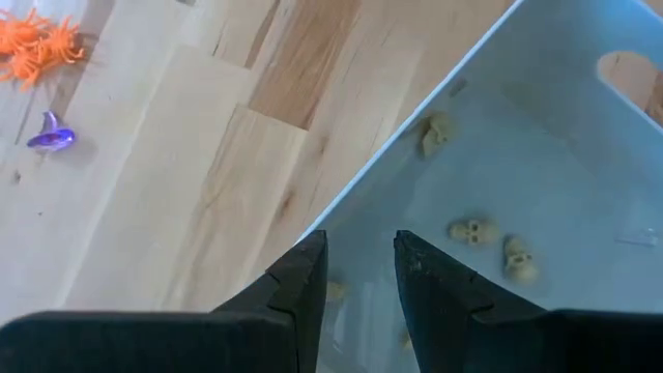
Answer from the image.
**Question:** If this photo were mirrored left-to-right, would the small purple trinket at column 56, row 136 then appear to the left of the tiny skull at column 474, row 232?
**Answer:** no

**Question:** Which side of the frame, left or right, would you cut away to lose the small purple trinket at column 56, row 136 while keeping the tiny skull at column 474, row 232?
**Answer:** left

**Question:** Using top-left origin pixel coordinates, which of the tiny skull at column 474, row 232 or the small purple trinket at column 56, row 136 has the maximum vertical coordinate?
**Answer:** the tiny skull

